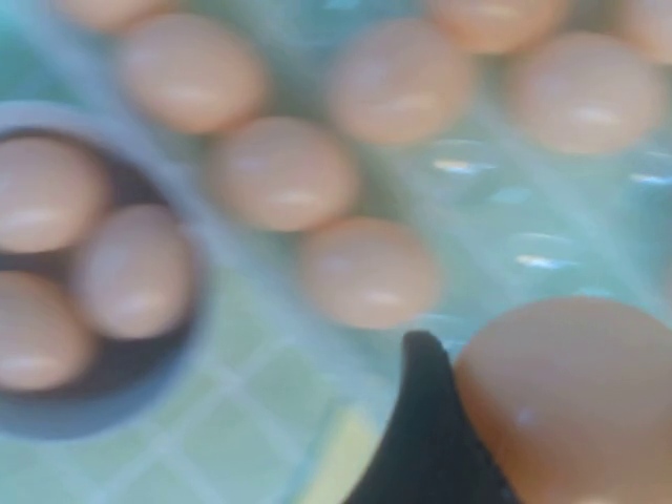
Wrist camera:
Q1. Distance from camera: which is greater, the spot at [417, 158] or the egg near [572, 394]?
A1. The spot at [417, 158]

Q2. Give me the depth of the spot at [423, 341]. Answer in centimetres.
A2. 10.9 cm

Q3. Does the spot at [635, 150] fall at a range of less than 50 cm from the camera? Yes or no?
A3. Yes

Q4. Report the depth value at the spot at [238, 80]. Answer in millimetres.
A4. 230 mm

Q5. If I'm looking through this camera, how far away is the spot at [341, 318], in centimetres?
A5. 23.7 cm

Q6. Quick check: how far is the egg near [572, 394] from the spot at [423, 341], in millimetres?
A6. 25 mm

